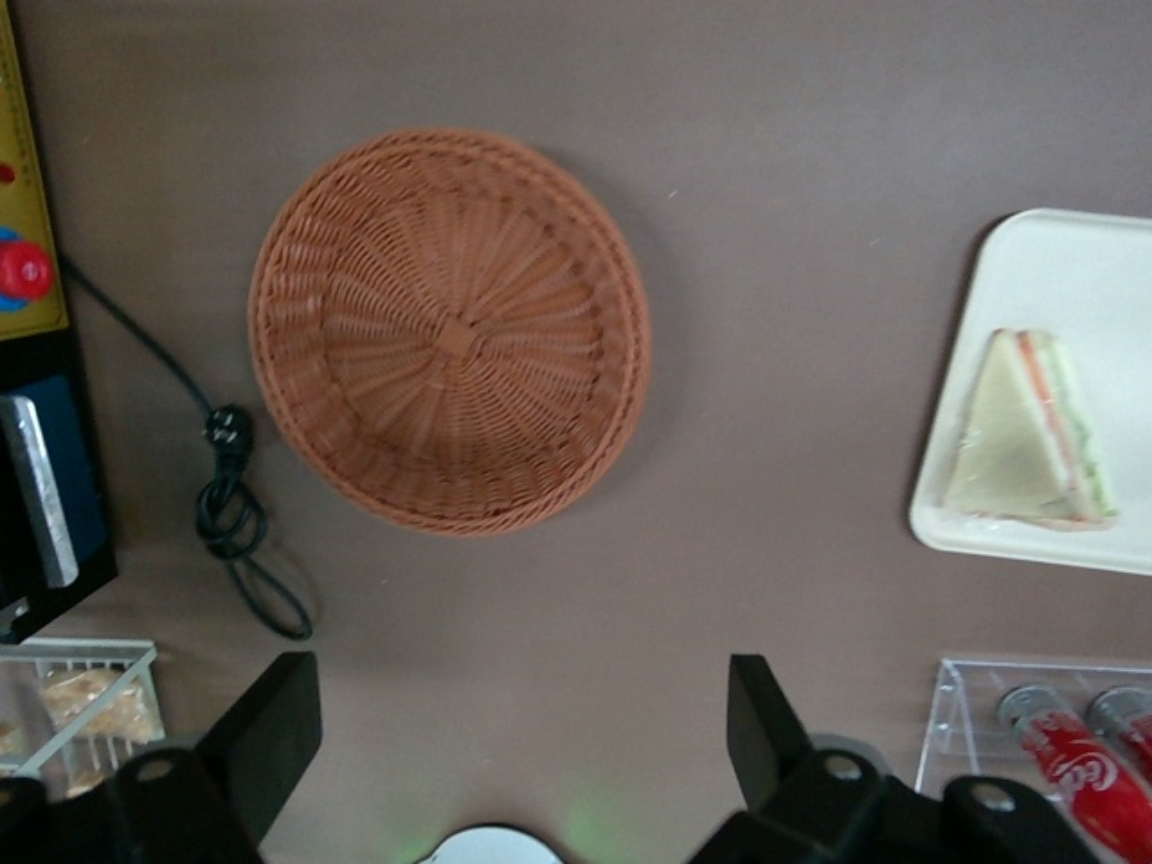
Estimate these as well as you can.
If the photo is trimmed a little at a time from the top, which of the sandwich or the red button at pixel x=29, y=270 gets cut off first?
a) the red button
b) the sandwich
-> a) the red button
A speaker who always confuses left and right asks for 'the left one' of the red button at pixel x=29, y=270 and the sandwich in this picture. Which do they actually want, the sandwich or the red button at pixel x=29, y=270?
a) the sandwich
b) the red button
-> a) the sandwich
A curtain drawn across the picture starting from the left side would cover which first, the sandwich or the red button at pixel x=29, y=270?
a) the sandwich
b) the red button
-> b) the red button
